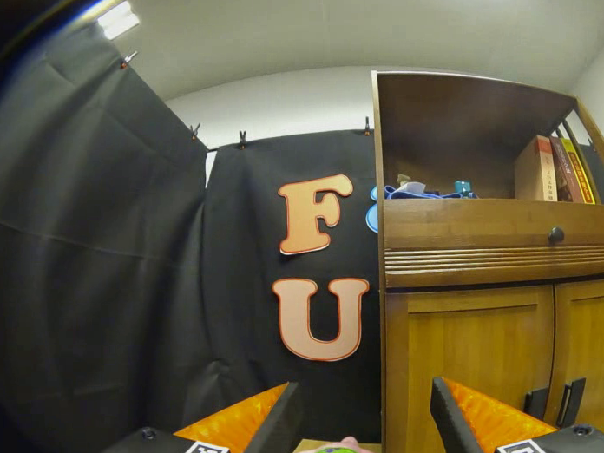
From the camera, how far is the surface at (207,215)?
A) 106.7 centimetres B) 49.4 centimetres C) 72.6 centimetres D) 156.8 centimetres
A
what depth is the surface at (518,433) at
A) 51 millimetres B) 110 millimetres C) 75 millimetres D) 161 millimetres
A
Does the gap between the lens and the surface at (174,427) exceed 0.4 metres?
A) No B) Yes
B
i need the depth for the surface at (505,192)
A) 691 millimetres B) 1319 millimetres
A
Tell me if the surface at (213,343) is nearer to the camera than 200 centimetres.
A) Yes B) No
A
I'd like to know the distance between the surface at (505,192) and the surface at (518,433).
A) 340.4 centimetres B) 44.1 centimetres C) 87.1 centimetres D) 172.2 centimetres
C
